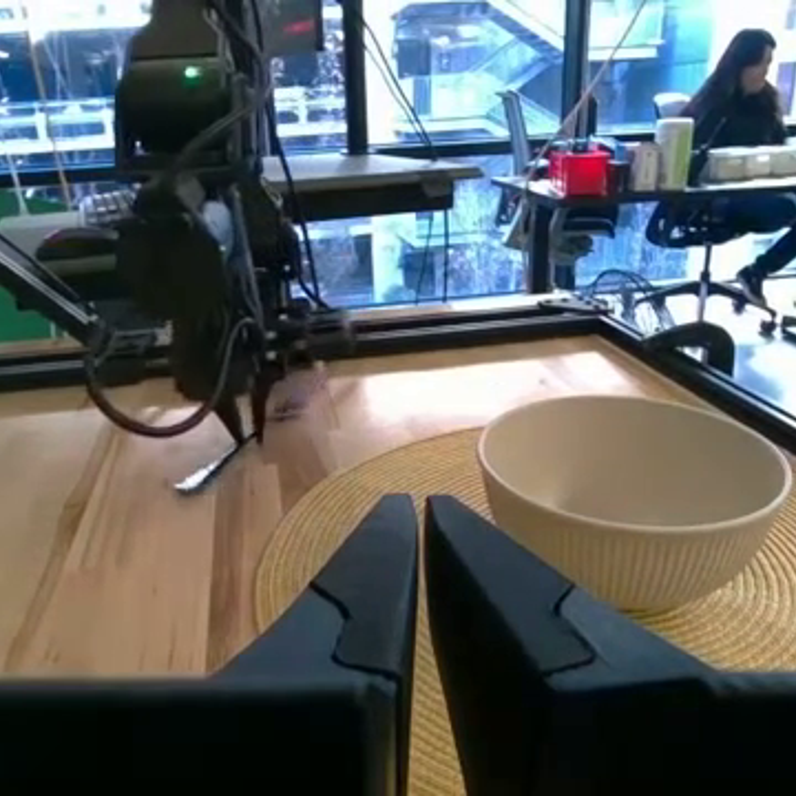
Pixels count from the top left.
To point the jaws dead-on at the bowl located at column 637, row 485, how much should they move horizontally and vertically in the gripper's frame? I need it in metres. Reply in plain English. It's 0.154 metres right and 0.139 metres down.
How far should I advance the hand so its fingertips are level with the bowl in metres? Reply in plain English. Close to 0.281 metres.
